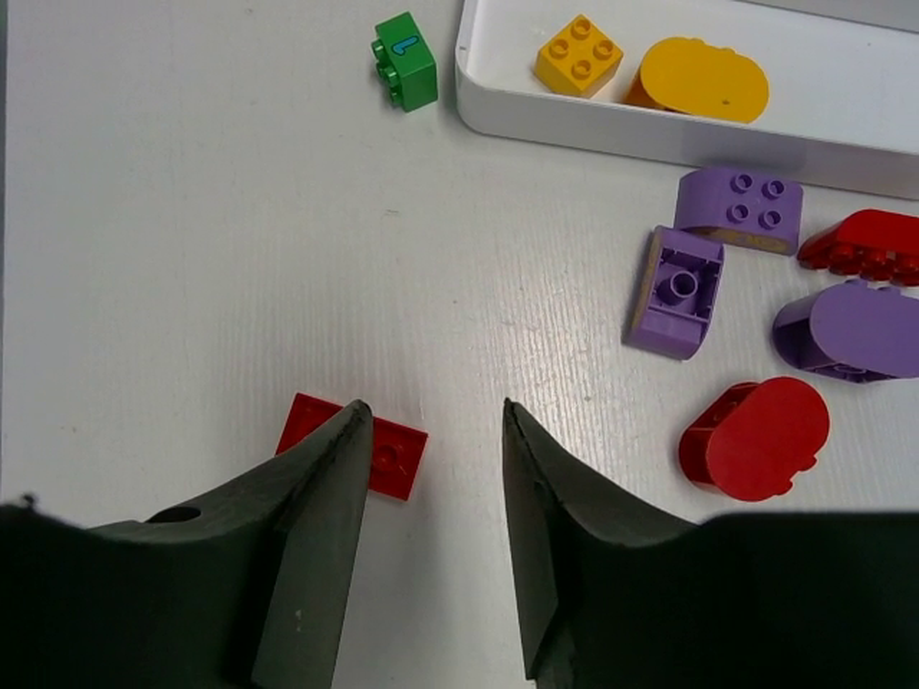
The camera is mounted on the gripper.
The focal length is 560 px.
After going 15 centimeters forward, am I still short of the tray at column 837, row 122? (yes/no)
yes

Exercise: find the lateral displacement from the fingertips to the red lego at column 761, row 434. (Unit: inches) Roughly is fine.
6 inches to the right

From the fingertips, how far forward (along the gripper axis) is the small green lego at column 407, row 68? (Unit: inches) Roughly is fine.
about 8 inches

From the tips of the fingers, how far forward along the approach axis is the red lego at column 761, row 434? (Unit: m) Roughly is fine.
about 0.05 meters

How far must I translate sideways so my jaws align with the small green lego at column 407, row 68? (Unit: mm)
21 millimeters to the left

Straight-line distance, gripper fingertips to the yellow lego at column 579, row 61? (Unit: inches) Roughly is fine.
about 9 inches

